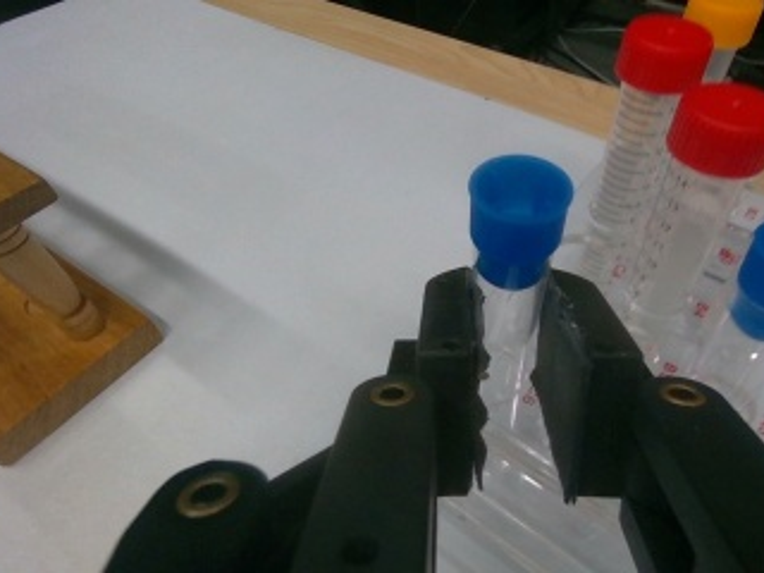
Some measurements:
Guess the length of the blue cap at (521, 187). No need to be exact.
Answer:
around 2 centimetres
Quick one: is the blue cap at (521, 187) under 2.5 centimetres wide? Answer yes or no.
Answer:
yes
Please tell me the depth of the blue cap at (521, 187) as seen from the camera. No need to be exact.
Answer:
around 7 centimetres
